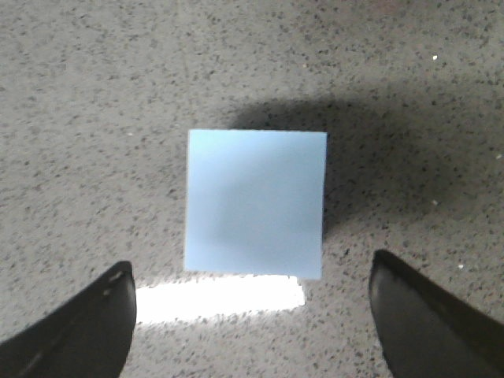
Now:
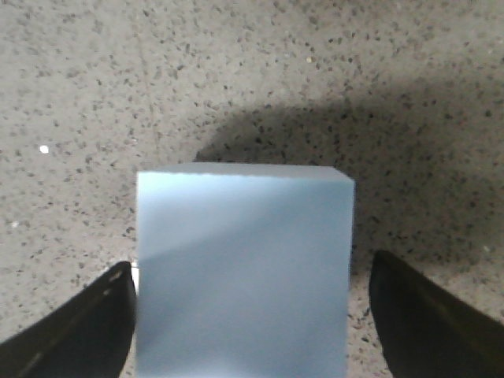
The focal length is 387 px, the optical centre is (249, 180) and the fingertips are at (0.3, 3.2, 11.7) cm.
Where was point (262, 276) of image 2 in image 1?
[267, 195]
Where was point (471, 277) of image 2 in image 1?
[424, 224]
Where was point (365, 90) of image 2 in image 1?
[345, 87]
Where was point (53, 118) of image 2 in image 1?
[119, 109]
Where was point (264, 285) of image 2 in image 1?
[268, 202]
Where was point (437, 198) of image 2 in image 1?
[398, 165]
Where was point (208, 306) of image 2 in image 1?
[232, 214]
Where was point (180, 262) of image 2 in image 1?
[215, 187]
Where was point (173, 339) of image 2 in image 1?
[209, 236]
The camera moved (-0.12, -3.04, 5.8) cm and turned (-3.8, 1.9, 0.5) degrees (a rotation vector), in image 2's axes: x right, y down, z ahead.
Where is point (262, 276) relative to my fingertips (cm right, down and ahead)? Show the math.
Same point in image 1: (267, 195)
Lens distortion: small
With the camera's turn undone = (267, 195) rotated by (3.8, -1.9, -0.5) degrees = (254, 169)
Parallax in y = 169 − 276 = -107 px
Pixels from centre = 169 − 180 = -11 px
Depth = (focal length × move down − pixels from centre × move ahead) ÷ parallax = (387 × (-3.04) − (-11) × 5.8) ÷ (-107) = (-1176.48 − (-63.8)) ÷ (-107) = -1112.68 ÷ (-107) = 10.4 cm
Right of the camera = (x − centre x) × depth ÷ focal length = (262 − 249) × 10.4 ÷ 387 = 0.3 cm
Down from the camera = (y − centre y) × depth ÷ focal length = (276 − 180) × 10.4 ÷ 387 = 2.6 cm
Offset = (right, down, depth) − fingertips = (0.3, 2.6, 10.4) − (0.3, 3.2, 11.7) = (0.0, -0.6, -1.3) cm
Would the fingertips close on that exact spot? yes
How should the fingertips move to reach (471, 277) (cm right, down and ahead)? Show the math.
Same point in image 1: (424, 224)
Lens distortion: small
With the camera's turn undone = (424, 224) rotated by (3.8, -1.9, -0.5) degrees = (408, 196)
Parallax in y = 196 − 277 = -81 px
Pixels from centre = 196 − 180 = 16 px
Depth = (focal length × move down − pixels from centre × move ahead) ÷ parallax = (387 × (-3.04) − 16 × 5.8) ÷ (-81) = (-1176.48 − 92.8) ÷ (-81) = -1269.28 ÷ (-81) = 15.7 cm
Right of the camera = (x − centre x) × depth ÷ focal length = (471 − 249) × 15.7 ÷ 387 = 9.0 cm
Down from the camera = (y − centre y) × depth ÷ focal length = (277 − 180) × 15.7 ÷ 387 = 3.9 cm
Offset = (right, down, depth) − fingertips = (9.0, 3.9, 15.7) − (0.3, 3.2, 11.7) = (8.7, 0.7, 4.0) cm
Would the fingertips close on that exact spot? no
